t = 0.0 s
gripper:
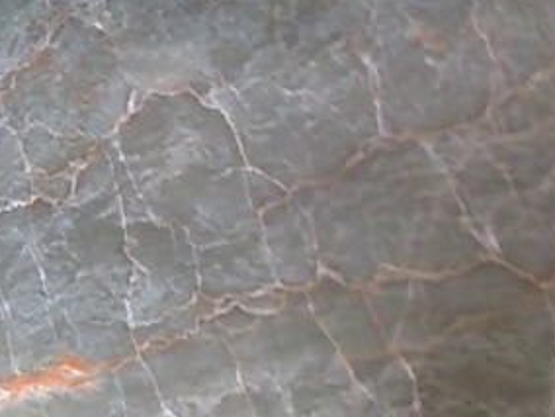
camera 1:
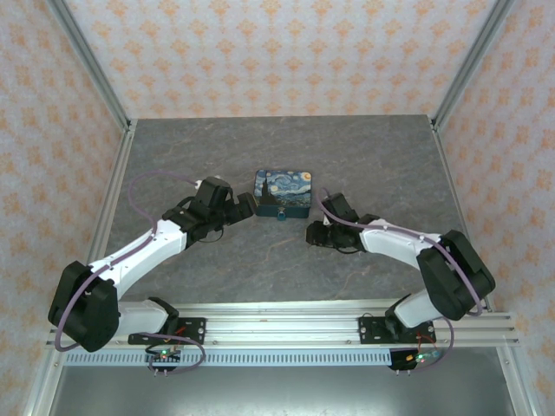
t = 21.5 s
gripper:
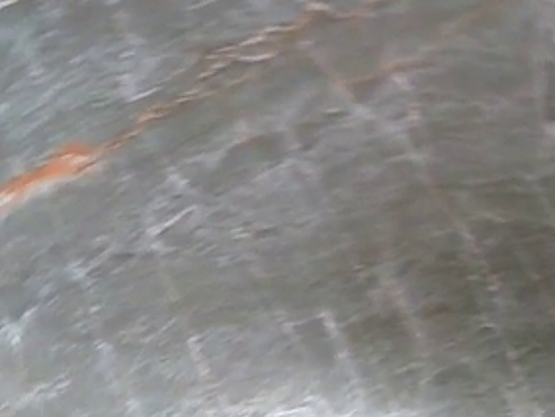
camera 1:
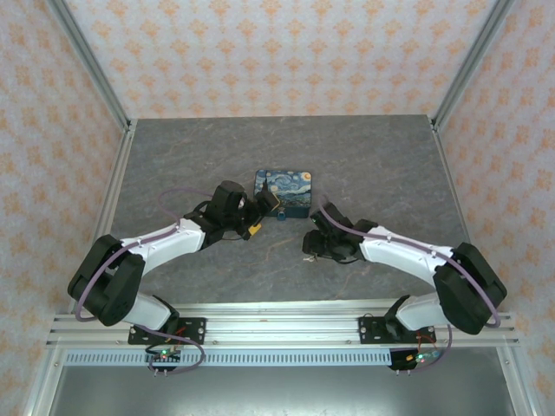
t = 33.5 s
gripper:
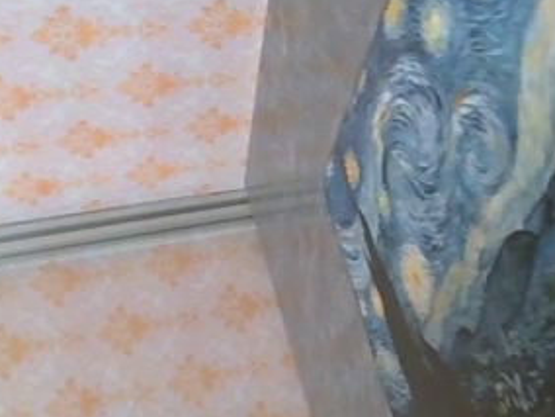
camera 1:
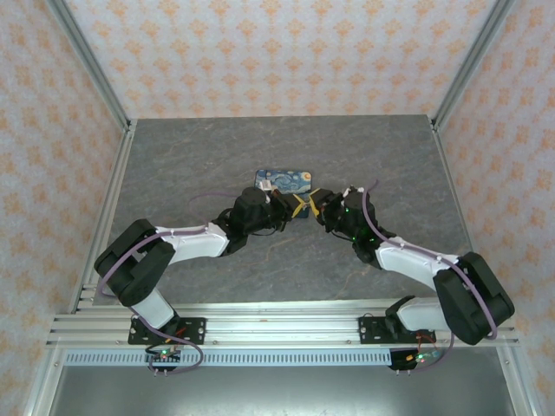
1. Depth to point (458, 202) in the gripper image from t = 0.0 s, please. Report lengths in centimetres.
10.6 cm.
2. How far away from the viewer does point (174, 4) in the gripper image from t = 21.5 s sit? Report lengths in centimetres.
13.6 cm.
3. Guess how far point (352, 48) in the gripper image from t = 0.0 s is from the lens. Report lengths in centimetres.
11.3 cm.
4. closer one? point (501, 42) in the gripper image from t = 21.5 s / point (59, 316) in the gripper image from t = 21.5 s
Point (501, 42) in the gripper image from t = 21.5 s.
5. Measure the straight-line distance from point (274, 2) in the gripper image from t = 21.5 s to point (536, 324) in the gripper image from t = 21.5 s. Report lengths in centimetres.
6.7 cm.
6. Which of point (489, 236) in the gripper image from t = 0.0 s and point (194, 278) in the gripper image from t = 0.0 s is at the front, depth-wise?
Point (489, 236) in the gripper image from t = 0.0 s.
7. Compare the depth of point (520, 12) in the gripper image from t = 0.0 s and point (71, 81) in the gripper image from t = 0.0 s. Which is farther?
Point (71, 81) in the gripper image from t = 0.0 s.
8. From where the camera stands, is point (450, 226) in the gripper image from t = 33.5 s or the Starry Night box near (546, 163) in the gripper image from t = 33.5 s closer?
The Starry Night box near (546, 163) in the gripper image from t = 33.5 s.
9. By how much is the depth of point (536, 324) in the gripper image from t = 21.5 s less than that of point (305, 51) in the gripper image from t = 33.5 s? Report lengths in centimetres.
44.1 cm.
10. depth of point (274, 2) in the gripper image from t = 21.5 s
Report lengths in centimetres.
12.9 cm.
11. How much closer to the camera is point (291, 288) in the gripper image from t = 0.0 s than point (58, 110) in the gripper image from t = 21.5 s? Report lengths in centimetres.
2.9 cm.
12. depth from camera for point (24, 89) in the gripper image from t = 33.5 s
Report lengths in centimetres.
68.4 cm.
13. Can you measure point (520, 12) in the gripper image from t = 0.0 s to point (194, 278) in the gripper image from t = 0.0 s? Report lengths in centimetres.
6.5 cm.
